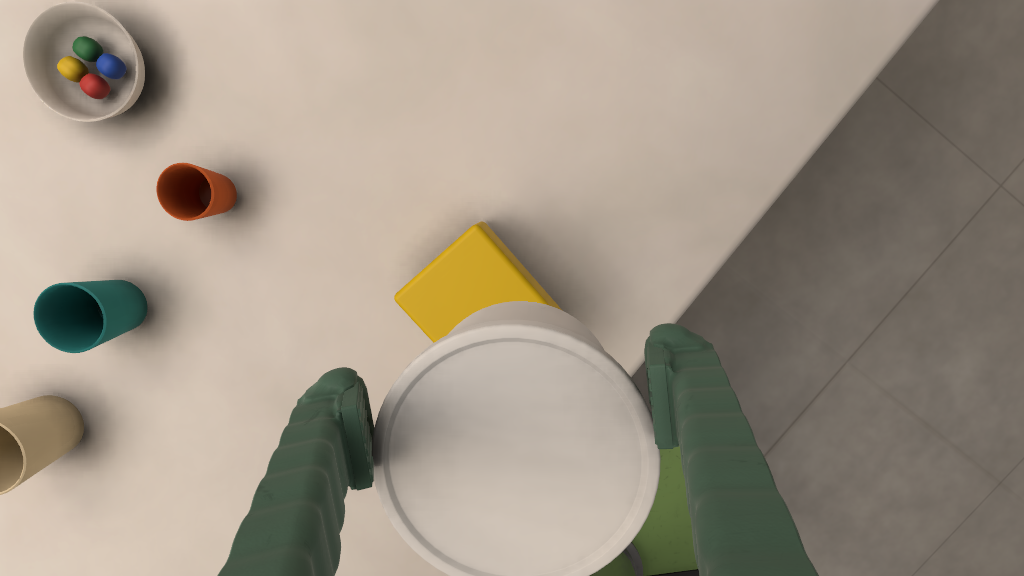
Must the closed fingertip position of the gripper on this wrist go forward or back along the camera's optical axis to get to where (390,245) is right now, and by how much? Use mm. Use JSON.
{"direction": "forward", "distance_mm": 398}

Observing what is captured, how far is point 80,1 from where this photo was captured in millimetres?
584

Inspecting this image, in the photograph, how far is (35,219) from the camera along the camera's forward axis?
61.9 cm

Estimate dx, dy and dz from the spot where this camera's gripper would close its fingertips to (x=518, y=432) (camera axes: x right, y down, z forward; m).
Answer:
(0.004, 0.012, -0.022)

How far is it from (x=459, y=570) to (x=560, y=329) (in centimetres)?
10.9

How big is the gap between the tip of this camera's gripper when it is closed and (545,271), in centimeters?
41.1

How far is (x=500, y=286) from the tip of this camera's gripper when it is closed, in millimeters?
279

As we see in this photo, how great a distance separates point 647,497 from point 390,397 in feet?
0.354

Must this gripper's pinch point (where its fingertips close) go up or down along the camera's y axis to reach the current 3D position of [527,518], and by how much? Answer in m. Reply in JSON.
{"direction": "down", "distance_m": 0.048}

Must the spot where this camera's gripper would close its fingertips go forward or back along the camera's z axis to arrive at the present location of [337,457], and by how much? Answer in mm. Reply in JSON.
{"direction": "back", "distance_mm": 52}

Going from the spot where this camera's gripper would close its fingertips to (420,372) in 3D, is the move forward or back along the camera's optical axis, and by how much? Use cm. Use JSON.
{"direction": "back", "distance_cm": 2.6}

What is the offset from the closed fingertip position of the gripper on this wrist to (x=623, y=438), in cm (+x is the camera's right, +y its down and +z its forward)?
(4.5, 1.3, -2.4)

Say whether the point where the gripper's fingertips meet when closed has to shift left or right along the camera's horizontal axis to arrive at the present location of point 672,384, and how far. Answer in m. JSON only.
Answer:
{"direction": "right", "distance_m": 0.058}

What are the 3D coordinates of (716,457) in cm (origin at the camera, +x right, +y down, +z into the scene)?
(4.8, 4.0, 12.4)

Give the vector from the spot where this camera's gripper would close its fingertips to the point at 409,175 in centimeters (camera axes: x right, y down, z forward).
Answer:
(-11.8, -17.6, 38.6)

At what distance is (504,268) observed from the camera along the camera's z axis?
0.502 meters

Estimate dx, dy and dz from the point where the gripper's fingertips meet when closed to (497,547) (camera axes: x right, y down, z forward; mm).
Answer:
(-4, 61, -12)

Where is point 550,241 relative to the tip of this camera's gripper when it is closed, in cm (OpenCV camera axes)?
(4.7, -10.0, 39.9)

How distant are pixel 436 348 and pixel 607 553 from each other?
10.8 centimetres

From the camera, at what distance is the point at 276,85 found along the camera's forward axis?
59.9 centimetres
